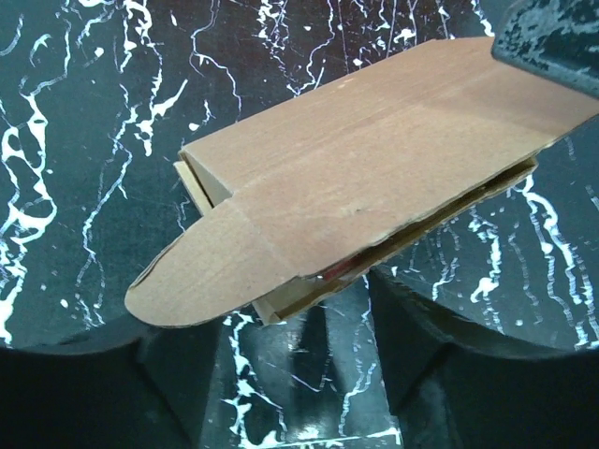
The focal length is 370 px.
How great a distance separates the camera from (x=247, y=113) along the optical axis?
0.255m

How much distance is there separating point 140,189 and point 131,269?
51mm

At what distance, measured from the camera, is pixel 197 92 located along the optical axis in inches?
10.03

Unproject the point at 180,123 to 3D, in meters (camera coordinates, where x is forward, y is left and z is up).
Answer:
(0.245, 0.081, 0.070)

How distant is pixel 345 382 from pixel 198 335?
0.122 m

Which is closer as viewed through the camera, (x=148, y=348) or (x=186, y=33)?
(x=148, y=348)

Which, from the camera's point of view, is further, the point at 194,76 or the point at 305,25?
the point at 305,25

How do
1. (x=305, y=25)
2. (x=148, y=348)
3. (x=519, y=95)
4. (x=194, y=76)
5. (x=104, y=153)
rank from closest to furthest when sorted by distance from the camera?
(x=148, y=348) < (x=519, y=95) < (x=104, y=153) < (x=194, y=76) < (x=305, y=25)

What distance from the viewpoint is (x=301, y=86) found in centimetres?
26.8

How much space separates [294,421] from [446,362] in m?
0.150

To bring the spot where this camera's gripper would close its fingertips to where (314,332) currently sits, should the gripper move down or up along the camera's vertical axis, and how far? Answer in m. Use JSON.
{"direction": "down", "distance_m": 0.042}

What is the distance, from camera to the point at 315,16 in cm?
29.2

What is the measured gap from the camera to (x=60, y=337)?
0.195m

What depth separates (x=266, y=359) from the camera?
205 millimetres

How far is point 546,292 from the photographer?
0.240 metres

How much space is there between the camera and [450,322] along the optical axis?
89 millimetres

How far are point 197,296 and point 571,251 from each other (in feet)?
0.885

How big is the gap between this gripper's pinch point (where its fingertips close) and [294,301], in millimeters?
21

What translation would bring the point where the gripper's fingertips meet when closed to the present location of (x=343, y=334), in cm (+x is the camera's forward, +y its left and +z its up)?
(6.5, -2.7, -4.3)

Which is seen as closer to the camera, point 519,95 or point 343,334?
point 519,95

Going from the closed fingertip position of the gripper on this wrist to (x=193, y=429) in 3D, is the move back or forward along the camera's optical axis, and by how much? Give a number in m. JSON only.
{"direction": "back", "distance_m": 0.040}

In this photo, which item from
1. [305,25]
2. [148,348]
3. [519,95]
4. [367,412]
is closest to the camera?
[148,348]

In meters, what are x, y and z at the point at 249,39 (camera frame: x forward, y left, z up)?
(0.276, 0.039, 0.143)

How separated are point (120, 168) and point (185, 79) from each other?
0.265ft

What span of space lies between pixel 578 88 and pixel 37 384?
11.8cm

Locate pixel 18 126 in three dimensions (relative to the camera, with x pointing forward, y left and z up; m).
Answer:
(0.230, 0.180, 0.064)

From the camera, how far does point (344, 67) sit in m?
0.279
